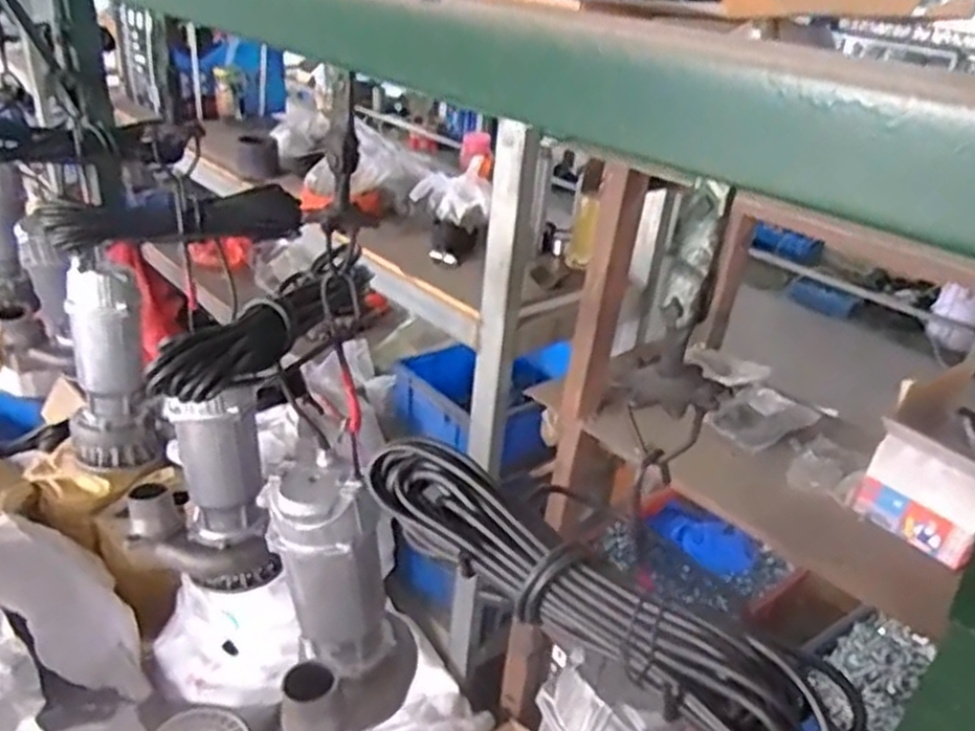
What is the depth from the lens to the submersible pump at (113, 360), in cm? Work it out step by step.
Edge pixels: (86, 254), (120, 470)
True span across the line of sight: about 41.9 cm
Apparent span = sqrt((120 - 86)^2 + (470 - 254)^2) = 219 px
Focal length: about 800 px
Depth = focal length * true span / apparent span = 800 * 41.9 / 219 = 153.1 cm
